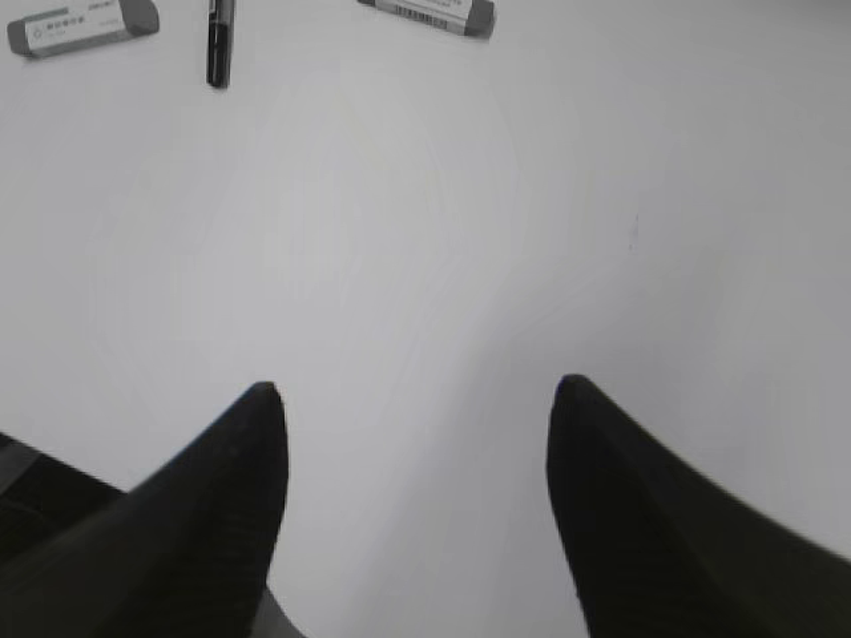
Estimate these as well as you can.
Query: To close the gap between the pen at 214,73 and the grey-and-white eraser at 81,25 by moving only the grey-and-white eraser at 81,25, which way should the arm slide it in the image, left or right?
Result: Right.
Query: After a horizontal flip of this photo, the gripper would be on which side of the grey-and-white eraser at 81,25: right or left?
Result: Left.
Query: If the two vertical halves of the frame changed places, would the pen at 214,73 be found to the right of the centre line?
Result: Yes.
